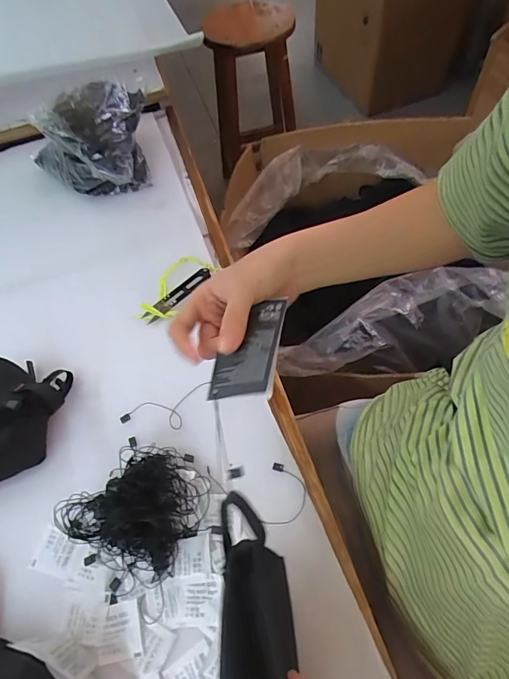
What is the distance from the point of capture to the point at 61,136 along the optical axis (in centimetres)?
58.5

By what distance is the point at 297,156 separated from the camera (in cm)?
97.9

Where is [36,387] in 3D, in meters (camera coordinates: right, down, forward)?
(-0.220, 0.049, 0.426)

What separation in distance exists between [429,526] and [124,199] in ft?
1.916

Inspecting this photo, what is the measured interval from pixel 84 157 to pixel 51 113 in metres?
0.064

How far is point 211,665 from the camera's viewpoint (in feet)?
1.079

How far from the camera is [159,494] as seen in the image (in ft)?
1.273

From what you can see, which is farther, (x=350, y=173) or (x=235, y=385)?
(x=350, y=173)

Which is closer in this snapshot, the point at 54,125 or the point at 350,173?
the point at 54,125

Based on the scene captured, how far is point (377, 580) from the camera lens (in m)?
0.431

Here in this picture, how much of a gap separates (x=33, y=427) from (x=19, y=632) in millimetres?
179

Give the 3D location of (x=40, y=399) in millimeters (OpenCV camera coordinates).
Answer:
(-213, 60, 419)

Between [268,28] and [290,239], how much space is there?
1249 millimetres

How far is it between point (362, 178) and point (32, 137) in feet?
2.428

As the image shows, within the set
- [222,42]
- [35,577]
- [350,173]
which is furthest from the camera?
[222,42]

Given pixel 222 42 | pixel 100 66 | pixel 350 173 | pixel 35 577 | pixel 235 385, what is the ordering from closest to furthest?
pixel 235 385
pixel 35 577
pixel 100 66
pixel 350 173
pixel 222 42

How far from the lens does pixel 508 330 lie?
26.5 centimetres

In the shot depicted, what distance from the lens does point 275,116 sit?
65.63 inches

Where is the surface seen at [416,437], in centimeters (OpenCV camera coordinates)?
(14.4, 8.8, 37.7)

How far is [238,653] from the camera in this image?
273 millimetres

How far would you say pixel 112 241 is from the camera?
24.39 inches

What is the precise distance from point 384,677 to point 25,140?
0.873 metres

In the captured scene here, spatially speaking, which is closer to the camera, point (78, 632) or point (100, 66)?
point (78, 632)
